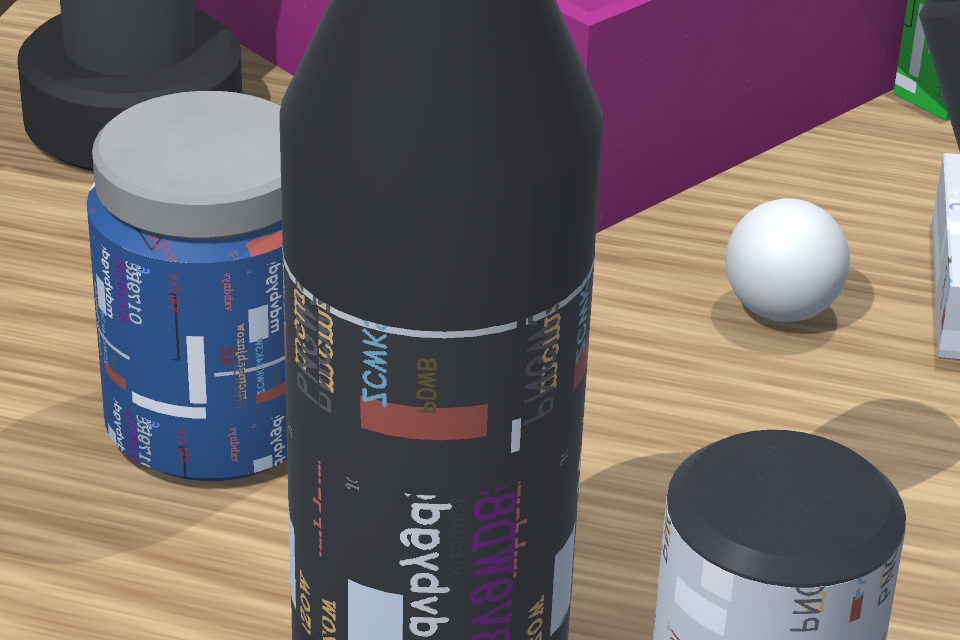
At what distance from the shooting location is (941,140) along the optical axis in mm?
904

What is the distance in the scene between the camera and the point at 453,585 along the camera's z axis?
567 millimetres

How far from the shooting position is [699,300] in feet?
2.64

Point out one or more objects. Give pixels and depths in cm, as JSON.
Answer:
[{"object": "ball", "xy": [787, 260], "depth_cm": 76.8}]

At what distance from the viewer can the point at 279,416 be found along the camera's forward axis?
702 millimetres

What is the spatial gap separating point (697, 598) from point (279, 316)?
221mm

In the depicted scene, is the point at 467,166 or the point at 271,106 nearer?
the point at 467,166

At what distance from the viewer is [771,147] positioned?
89.4 cm

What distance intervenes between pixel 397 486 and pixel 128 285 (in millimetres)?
157

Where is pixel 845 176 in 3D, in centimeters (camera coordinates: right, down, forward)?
(14.1, -5.5, 87.9)

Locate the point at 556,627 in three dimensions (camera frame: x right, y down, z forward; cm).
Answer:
(2.0, 8.1, 60.1)

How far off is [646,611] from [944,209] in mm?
221

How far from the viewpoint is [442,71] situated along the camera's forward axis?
497 millimetres

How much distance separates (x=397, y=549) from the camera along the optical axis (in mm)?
561

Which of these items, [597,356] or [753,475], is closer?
[753,475]

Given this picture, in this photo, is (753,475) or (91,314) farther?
(91,314)

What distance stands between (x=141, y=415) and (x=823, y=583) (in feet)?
0.91

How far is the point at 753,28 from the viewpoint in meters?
0.85
